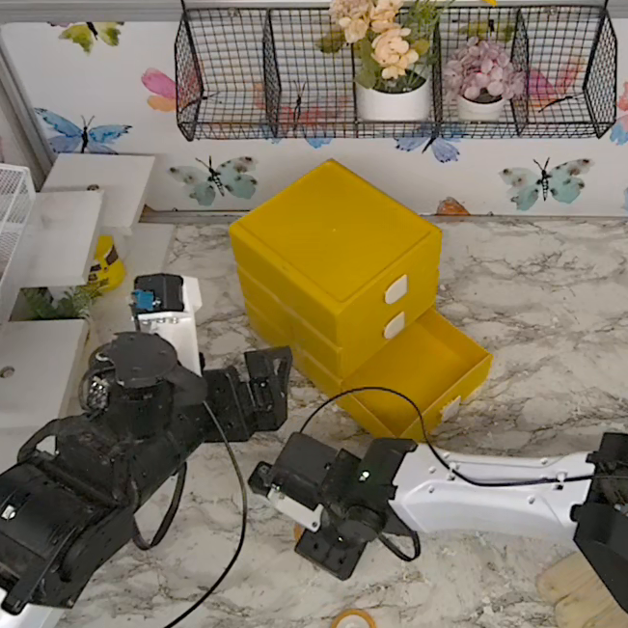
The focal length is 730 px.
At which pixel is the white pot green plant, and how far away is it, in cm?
(33, 304), 96.6 cm
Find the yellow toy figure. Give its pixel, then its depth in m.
(107, 267), 1.078 m
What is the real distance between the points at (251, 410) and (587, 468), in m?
0.271
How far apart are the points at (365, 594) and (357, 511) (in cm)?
26.3
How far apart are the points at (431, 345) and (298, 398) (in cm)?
20.9
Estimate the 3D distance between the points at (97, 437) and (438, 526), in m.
0.297
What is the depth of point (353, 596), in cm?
85.0
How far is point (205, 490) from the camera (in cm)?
93.2
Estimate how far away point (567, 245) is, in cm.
121.1
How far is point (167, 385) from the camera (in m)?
0.482
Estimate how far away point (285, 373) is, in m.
0.645
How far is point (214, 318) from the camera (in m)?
1.107
